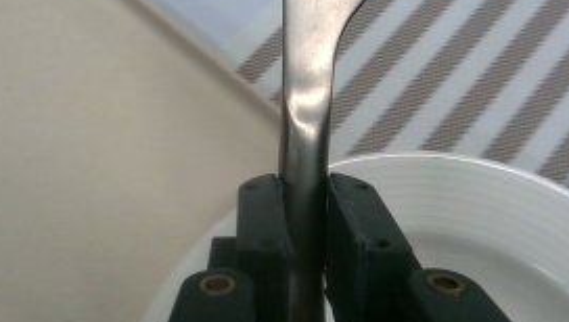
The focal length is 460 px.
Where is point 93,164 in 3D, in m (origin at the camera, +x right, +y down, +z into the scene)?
(-0.090, 0.002, 0.207)

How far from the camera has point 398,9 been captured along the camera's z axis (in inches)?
9.10

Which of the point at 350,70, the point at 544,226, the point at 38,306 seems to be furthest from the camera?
the point at 350,70

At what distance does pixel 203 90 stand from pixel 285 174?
0.126 m

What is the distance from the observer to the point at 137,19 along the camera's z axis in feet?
0.756

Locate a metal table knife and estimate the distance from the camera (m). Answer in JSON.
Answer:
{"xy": [319, 61], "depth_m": 0.103}

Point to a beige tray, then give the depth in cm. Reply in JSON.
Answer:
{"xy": [28, 145], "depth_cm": 21.1}

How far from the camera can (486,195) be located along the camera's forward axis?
16.8 cm

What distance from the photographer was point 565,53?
0.221 metres

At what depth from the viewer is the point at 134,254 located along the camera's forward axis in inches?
7.65

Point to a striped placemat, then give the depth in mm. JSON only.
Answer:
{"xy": [551, 51], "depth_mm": 222}

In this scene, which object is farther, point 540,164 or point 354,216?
point 540,164

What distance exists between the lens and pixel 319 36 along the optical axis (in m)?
0.103

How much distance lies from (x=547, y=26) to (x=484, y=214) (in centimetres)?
11.5

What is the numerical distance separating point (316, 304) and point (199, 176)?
0.120m

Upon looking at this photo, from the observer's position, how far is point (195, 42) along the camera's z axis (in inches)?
8.77

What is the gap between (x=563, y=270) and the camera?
16.2 centimetres

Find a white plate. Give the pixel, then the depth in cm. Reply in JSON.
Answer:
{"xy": [540, 249], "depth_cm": 16.4}

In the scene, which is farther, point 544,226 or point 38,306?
point 38,306

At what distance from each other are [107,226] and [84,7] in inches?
4.62

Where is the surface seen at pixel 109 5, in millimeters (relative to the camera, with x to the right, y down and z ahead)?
(-90, -80, 234)
